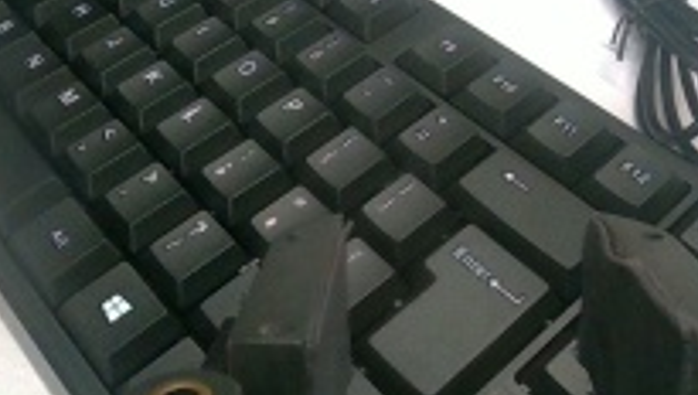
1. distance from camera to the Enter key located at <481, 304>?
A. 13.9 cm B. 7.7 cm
A. 13.9 cm
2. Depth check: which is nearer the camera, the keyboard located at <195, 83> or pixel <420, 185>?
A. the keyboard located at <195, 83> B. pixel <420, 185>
B. pixel <420, 185>
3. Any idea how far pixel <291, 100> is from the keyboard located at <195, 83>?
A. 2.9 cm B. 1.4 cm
A. 2.9 cm
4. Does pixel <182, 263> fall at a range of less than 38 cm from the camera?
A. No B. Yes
B. Yes
